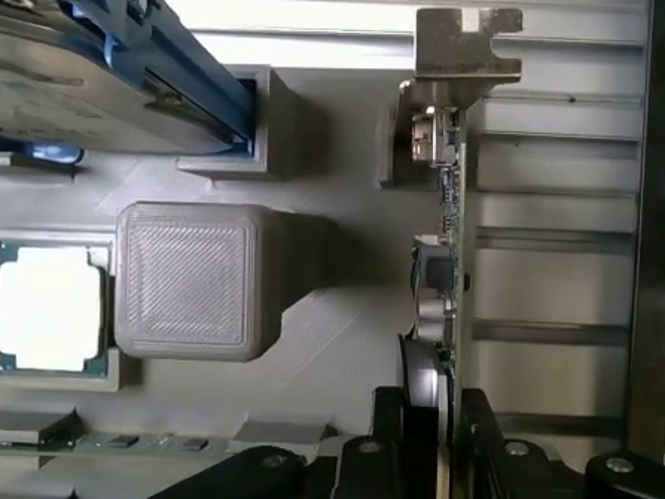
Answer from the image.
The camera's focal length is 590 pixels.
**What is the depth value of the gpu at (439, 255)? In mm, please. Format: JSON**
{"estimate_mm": 160}

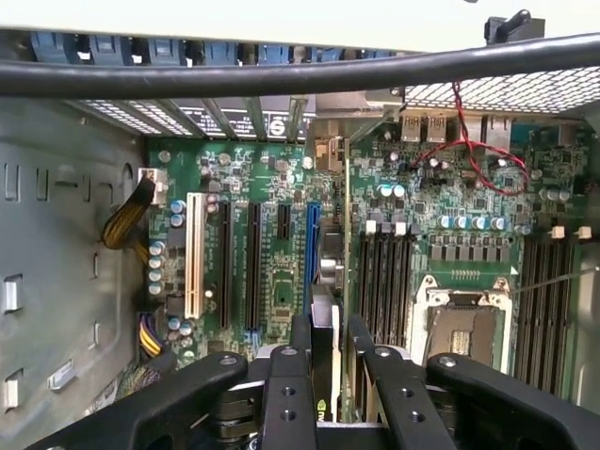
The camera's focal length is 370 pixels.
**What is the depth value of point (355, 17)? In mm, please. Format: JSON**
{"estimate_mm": 111}

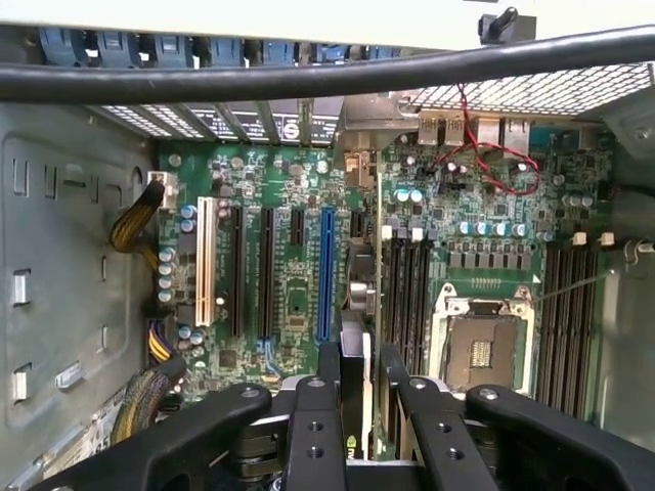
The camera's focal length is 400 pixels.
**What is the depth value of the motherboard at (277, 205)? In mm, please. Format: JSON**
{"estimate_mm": 280}

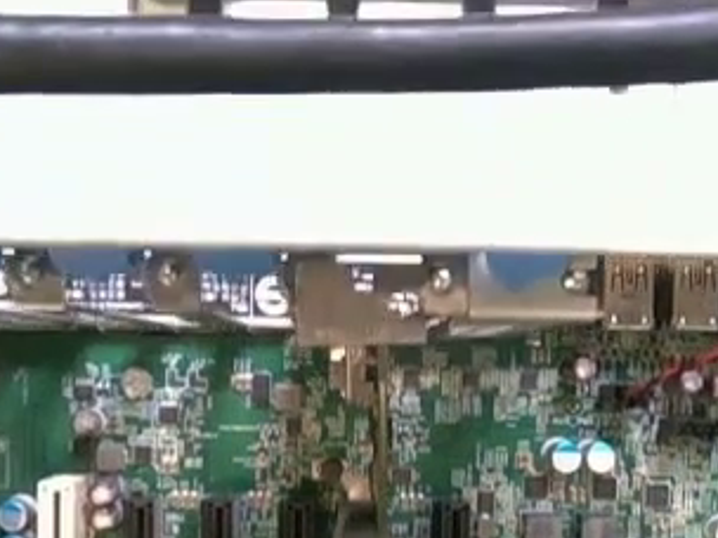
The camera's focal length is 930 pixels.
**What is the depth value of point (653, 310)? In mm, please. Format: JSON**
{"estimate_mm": 242}

